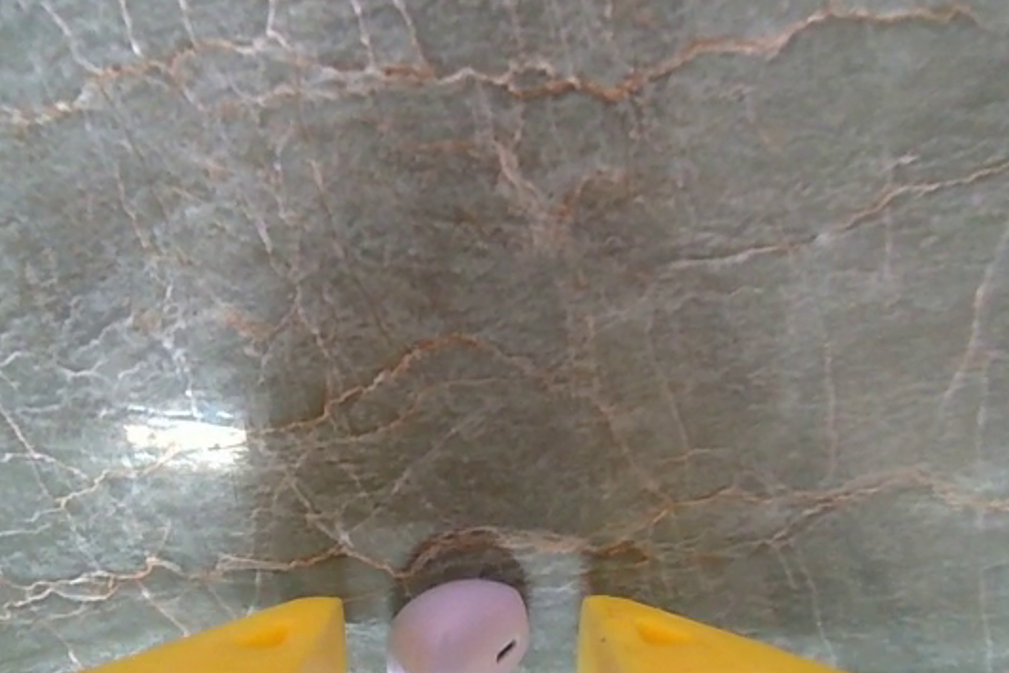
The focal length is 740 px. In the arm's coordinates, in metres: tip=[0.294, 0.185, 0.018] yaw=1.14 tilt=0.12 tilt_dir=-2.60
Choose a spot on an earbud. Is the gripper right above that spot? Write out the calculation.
Earbud: at (458, 639)
Where the gripper would land: (461, 628)
Gap right in the picture: about -0.001 m
Gap up in the picture: about 0.002 m
Picture right, in the arm's axes = (cos(yaw), sin(yaw)) = (cos(1.14), sin(1.14)) = (0.418, 0.909)
Picture up, in the arm's axes = (-sin(yaw), cos(yaw)) = (-0.909, 0.418)
Move = gap right * picture right + gap up * picture up = -0.001 * (0.418, 0.909) + 0.002 * (-0.909, 0.418) = (-0.002, 0.000) m
Goal = tip + move = (0.294, 0.185) + (-0.002, 0.000) = (0.292, 0.185) m
Distance to move = sqrt((-0.002)^2 + 0.000^2) = 0.002 m
Lined up (within 0.02 m)? 0.002 < 0.02, so yes
